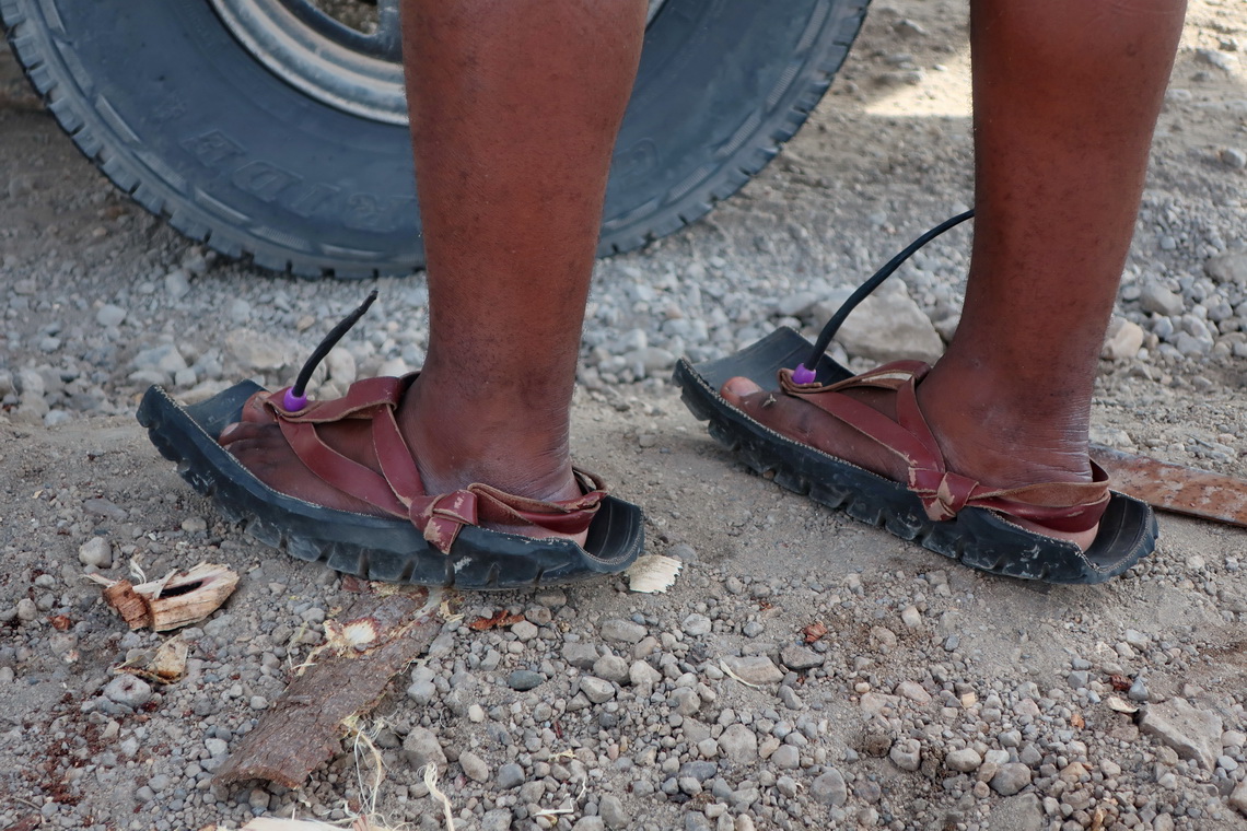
the black rubber cord near <875, 284> range from camera	105.6 centimeters.
larger physical object the small stone near <1185, 730> or the grey rock near <885, 325>	The grey rock.
the tire sandal near <397, 493> actual length	28.9 centimeters.
